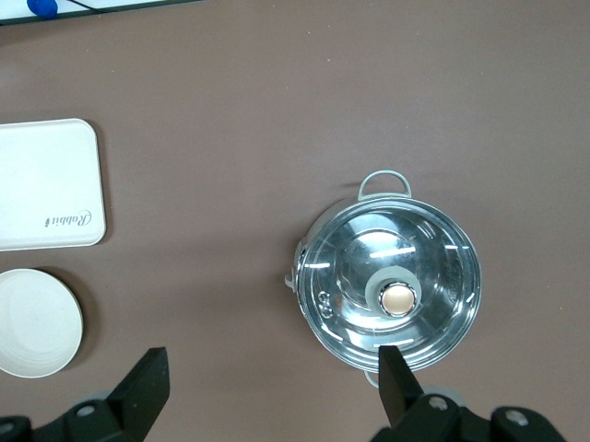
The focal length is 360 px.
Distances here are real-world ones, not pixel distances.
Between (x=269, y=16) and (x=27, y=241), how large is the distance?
0.580m

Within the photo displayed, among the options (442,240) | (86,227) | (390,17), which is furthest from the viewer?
(86,227)

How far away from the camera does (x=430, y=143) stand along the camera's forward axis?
583mm

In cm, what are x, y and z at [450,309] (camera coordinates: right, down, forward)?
(21.8, 12.5, 50.6)

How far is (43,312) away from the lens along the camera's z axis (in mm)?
643

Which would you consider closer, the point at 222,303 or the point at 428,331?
the point at 428,331

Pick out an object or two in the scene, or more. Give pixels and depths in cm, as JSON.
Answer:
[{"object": "pot", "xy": [392, 283], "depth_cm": 42.6}]

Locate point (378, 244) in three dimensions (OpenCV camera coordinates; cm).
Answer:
(12.9, 3.5, 57.0)

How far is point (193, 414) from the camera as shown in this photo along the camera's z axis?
648 millimetres

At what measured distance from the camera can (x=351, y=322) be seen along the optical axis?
1.727ft

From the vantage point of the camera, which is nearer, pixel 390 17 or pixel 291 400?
pixel 390 17

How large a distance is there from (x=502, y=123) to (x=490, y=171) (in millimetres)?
79

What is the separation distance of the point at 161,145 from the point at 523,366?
28.56 inches

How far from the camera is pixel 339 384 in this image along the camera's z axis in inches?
24.69

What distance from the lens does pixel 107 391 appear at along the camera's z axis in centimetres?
65.5

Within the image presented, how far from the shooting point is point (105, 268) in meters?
0.635

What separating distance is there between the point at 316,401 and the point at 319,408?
13 mm

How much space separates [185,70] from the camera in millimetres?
596
